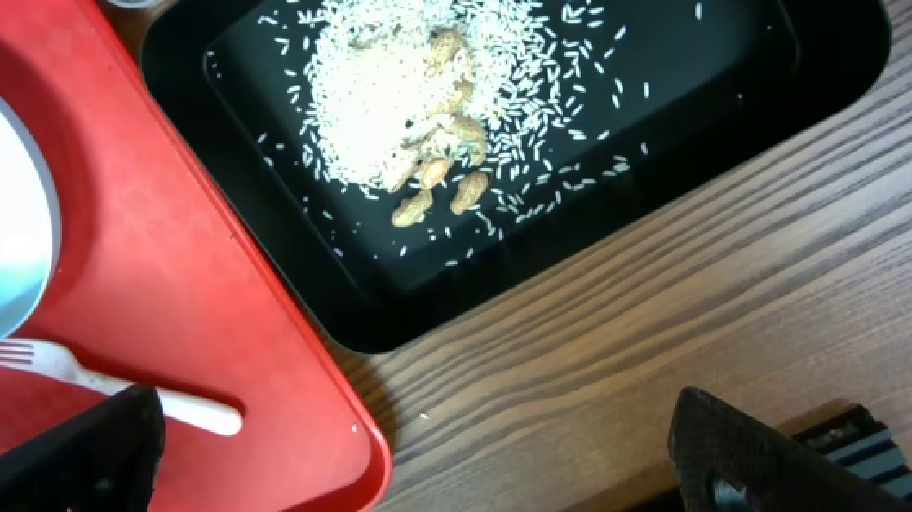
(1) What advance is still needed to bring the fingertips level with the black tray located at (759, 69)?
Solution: Approximately 18.3 cm.
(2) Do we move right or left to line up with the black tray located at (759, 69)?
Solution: right
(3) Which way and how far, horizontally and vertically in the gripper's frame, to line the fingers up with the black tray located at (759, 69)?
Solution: Right 16.0 cm, then up 3.2 cm.
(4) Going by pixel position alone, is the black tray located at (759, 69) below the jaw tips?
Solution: No.
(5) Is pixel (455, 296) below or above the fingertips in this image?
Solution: Above.
